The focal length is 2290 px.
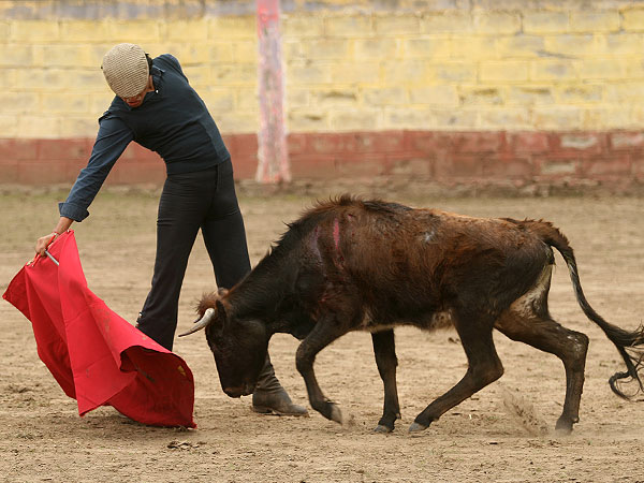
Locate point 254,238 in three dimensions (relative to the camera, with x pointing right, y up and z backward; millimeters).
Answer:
(-734, 29, -25016)

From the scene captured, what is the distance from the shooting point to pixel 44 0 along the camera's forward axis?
31156 mm

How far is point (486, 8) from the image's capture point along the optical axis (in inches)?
1208

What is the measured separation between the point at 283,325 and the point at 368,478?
245 cm

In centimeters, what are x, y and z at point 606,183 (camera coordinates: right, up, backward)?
(386, 79, -3094)

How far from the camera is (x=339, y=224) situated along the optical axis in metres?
11.5

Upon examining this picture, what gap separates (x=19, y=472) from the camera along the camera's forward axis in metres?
9.65

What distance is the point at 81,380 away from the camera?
37.0 feet

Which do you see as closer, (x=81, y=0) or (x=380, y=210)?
(x=380, y=210)

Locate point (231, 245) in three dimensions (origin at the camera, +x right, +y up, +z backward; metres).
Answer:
(-0.49, -0.02, -12.45)

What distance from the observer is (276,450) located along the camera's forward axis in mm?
10547

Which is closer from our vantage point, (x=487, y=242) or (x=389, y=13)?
(x=487, y=242)

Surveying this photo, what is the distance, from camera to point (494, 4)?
30672 millimetres

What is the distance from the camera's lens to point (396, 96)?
3078 cm

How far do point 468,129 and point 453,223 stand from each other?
1964 cm

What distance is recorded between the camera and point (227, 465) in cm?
993

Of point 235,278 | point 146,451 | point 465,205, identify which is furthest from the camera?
point 465,205

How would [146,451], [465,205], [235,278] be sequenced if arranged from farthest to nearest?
1. [465,205]
2. [235,278]
3. [146,451]

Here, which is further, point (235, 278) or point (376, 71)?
point (376, 71)

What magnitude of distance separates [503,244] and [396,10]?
19717mm

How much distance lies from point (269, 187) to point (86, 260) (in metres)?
8.62

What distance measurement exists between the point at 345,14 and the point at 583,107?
11.3 feet

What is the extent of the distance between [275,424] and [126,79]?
2040 mm
